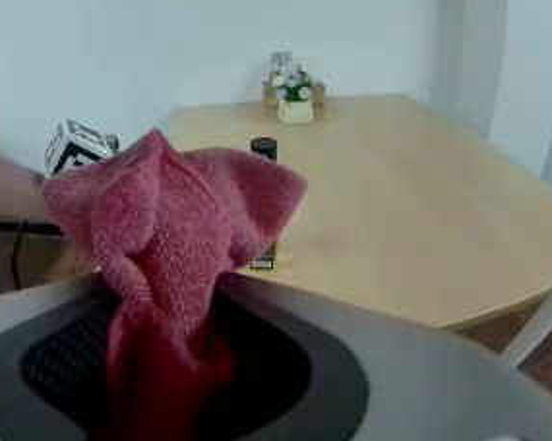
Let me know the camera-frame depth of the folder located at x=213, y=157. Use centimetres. No folder in view.
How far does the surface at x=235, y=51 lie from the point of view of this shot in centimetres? 99.4
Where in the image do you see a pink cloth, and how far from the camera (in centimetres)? x=169, y=221, 8.9 centimetres
